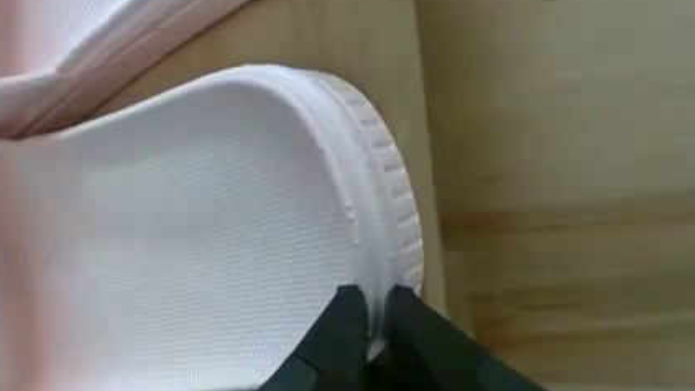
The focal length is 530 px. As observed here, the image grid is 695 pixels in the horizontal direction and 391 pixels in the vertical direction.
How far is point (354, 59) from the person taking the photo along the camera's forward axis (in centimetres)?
14.2

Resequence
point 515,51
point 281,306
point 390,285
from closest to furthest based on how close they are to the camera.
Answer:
point 390,285 < point 281,306 < point 515,51

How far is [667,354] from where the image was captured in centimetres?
14.3

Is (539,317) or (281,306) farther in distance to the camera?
(539,317)

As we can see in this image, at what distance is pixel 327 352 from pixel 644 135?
0.115 meters

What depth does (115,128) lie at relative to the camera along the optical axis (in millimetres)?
156

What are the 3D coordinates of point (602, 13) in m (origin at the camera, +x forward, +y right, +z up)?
(0.146, 0.068, 0.048)

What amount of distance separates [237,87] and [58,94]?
8.0 centimetres

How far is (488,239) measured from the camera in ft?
0.547

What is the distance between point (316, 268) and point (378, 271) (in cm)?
2.2

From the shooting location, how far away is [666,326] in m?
0.144

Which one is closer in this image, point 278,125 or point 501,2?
point 278,125

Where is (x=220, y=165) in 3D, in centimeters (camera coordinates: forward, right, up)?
(13.8, -3.3, 0.8)

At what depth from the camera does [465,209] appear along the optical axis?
0.169 m

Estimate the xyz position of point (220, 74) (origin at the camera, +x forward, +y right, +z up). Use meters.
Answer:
(0.134, -0.032, 0.030)

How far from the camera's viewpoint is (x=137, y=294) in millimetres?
160

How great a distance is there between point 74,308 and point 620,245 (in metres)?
0.171

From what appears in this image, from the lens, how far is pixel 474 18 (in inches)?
6.41

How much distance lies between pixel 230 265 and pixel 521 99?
9.6 centimetres

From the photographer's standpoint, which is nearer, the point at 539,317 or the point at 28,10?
the point at 539,317

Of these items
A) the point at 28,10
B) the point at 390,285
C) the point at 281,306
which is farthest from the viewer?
the point at 28,10

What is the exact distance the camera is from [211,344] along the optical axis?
14.5cm
